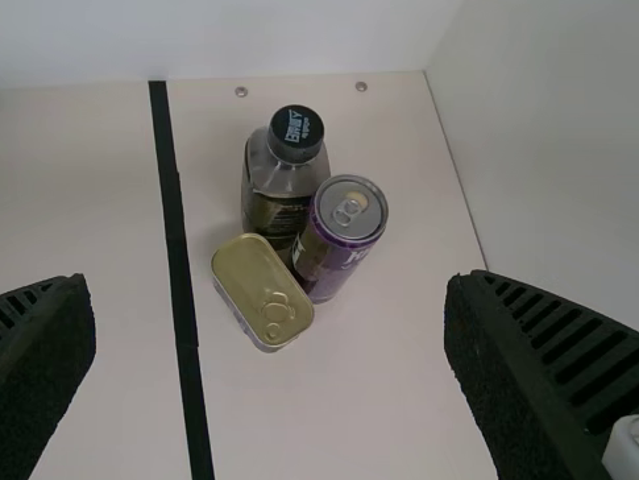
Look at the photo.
est. length of the gold-lidded tin (centimetres): 10
width (the gold-lidded tin) (centimetres): 6
viewer distance to the bottle (centimetres): 38
depth of the gold-lidded tin (centimetres): 44
